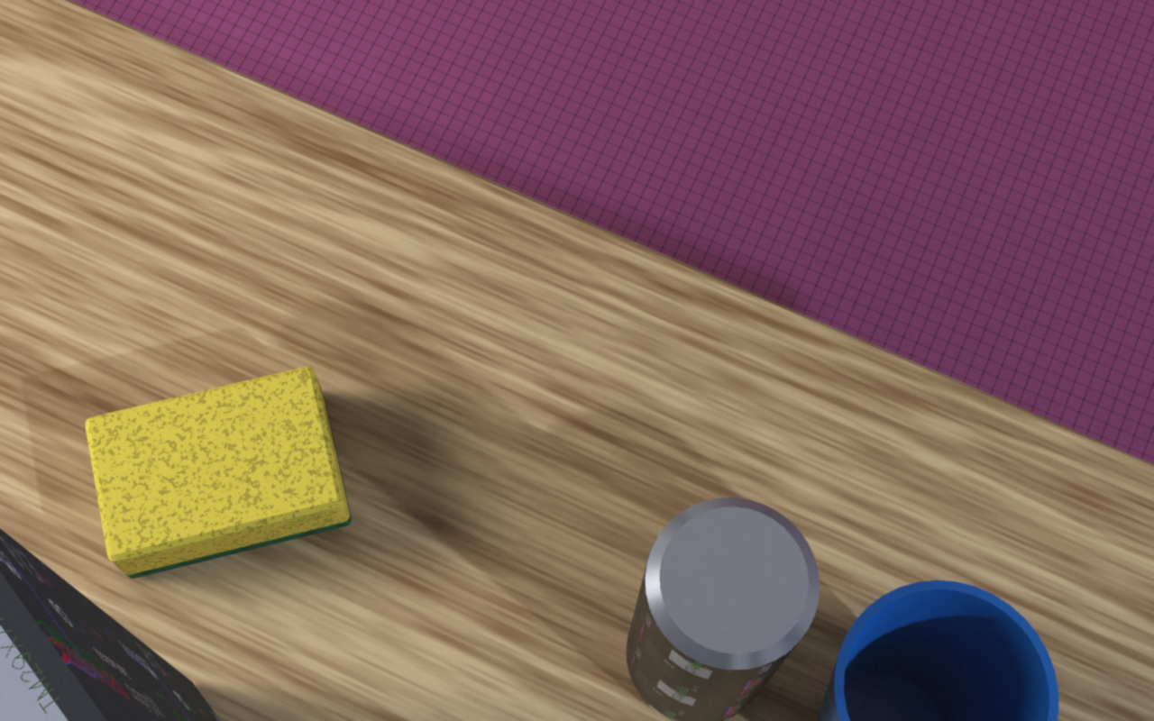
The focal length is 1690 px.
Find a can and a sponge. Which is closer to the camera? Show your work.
Can: at (719, 608), depth ≈ 50.4 cm
Sponge: at (216, 472), depth ≈ 62.1 cm
Depths: 50.4 < 62.1
Answer: can
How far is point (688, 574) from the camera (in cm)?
50.8
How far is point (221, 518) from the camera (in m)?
0.615
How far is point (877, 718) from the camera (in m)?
0.623
